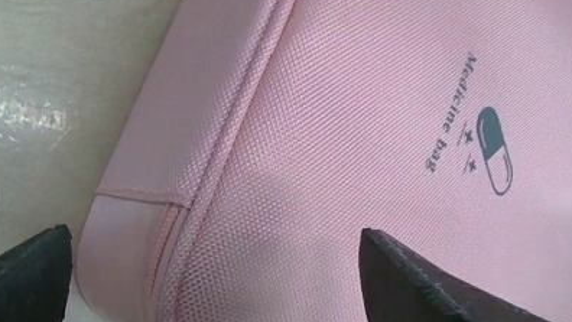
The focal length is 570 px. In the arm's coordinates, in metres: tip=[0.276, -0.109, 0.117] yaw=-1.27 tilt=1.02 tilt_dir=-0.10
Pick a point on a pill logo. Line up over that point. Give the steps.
Pill logo: pixel (490, 133)
Going straight down, the gripper lands at: (187, 234)
Error right in the picture ≈ 0.133 m
Error up in the picture ≈ 0.035 m
Picture right, in the arm's axes = (cos(yaw), sin(yaw)) = (cos(-1.27), sin(-1.27)) = (0.296, -0.955)
Picture up, in the arm's axes = (-sin(yaw), cos(yaw)) = (0.955, 0.296)
Move = error right × picture right + error up × picture up = 0.133 × (0.296, -0.955) + 0.035 × (0.955, 0.296) = (0.073, -0.117) m
Goal = tip + move = (0.276, -0.109) + (0.073, -0.117) = (0.349, -0.226) m
Distance to move = √(0.073² + (-0.117)²) = 0.138 m
Already lined up (within 0.02 m)? 0.138 ≥ 0.02, so no
